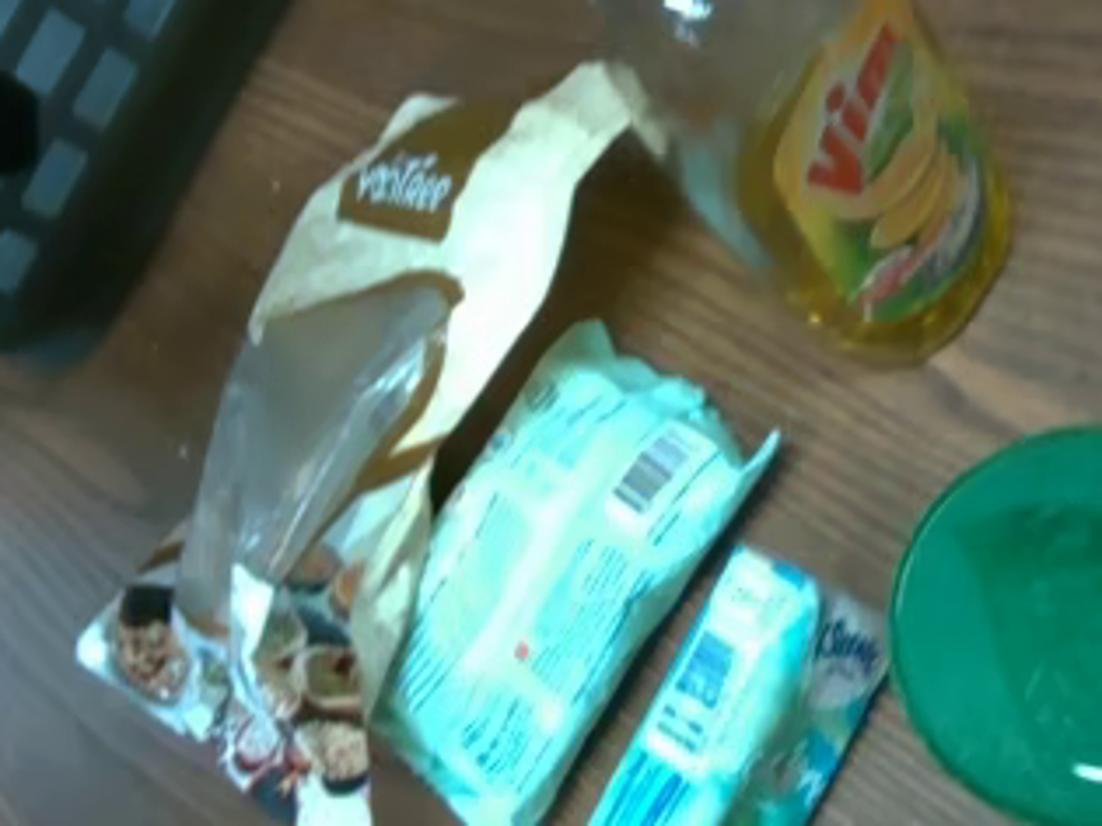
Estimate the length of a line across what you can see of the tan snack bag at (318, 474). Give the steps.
Physical size ≈ 19.7 cm
Edge pixels: (219, 751), (453, 102)
Size in the image = sqrt((453 - 219)^2 + (751 - 102)^2) = 690 px
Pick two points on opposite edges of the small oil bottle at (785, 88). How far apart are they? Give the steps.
Physical size ≈ 5.3 cm
Edge pixels: (658, 149), (920, 24)
Size in the image = sqrt((920 - 658)^2 + (149 - 24)^2) = 290 px
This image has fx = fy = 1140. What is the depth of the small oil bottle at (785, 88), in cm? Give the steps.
Distance from the camera = focal length * physical size / size in the image = 1140 * 5.3 / 290 = 20.8 cm
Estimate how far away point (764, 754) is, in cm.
24.0
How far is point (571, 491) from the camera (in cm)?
29.7
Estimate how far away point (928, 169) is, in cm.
23.5
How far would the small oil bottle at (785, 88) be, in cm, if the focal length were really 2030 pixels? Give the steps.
Distance from the camera = focal length * physical size / size in the image = 2030 * 5.3 / 290 = 37.1 cm
